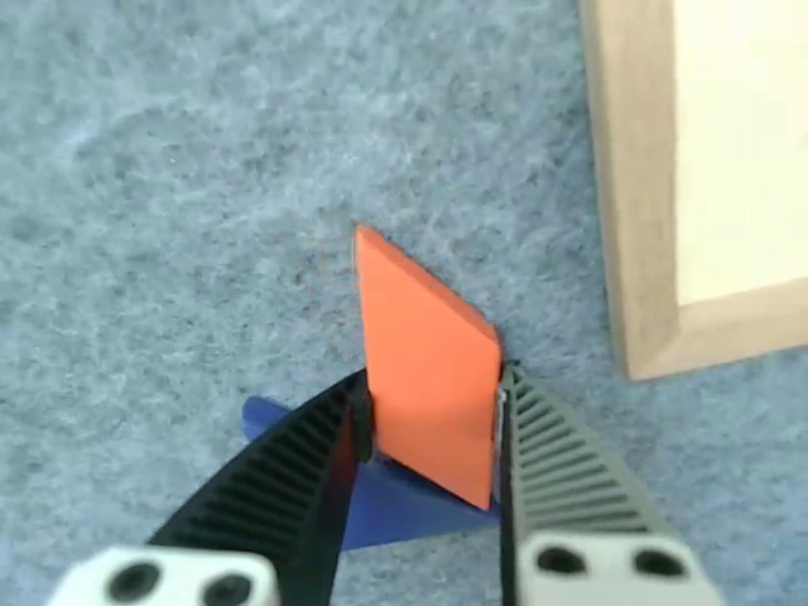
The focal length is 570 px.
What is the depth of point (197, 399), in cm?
12.0
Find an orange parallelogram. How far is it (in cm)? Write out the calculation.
Pixel: (433, 356)
Endpoints: (367, 372), (500, 359)
Size in the image = sqrt((500 - 367)**2 + (372 - 359)**2) = 134 px
Actual size ~ 2.5 cm
Depth = focal length * actual size / size in the image = 570 * 2.5 / 134 = 10.6 cm
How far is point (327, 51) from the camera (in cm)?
8.3
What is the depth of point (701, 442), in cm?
13.1
